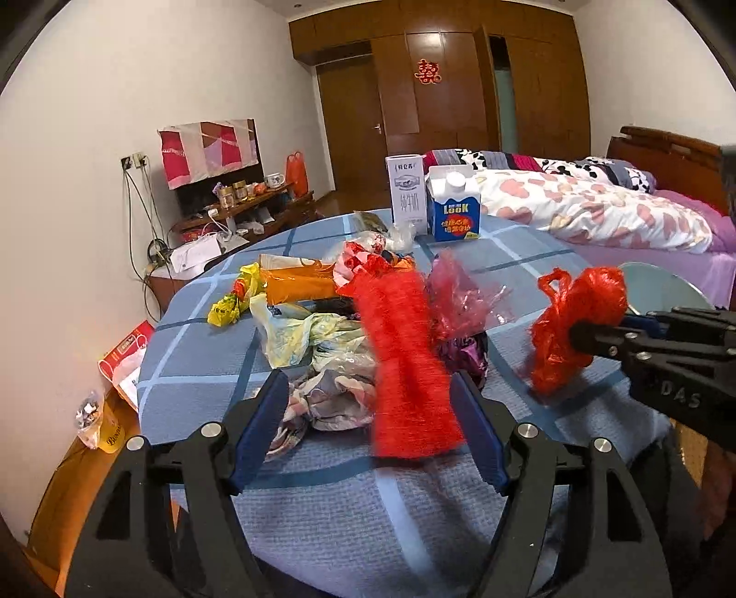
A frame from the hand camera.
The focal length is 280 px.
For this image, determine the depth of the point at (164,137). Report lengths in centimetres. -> Roughly 100.2 cm
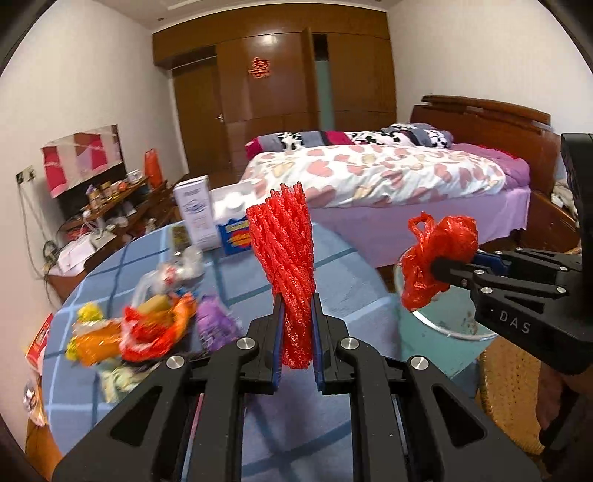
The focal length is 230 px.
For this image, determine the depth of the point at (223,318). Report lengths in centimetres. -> Roughly 22.7 cm
